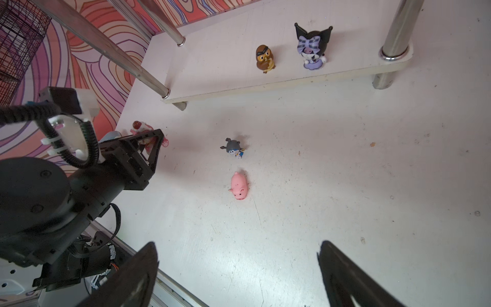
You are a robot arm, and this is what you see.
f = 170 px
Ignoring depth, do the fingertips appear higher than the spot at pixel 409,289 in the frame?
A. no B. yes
B
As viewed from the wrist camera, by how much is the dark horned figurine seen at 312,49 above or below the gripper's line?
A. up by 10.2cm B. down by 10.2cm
A
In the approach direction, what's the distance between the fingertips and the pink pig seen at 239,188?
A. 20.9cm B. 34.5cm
A
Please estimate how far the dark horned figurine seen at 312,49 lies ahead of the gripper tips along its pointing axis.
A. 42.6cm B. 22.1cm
B
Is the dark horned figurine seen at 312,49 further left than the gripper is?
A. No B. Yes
A
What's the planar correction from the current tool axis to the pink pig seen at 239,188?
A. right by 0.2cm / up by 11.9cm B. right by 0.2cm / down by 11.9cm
B
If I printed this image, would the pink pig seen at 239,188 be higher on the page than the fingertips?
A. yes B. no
A
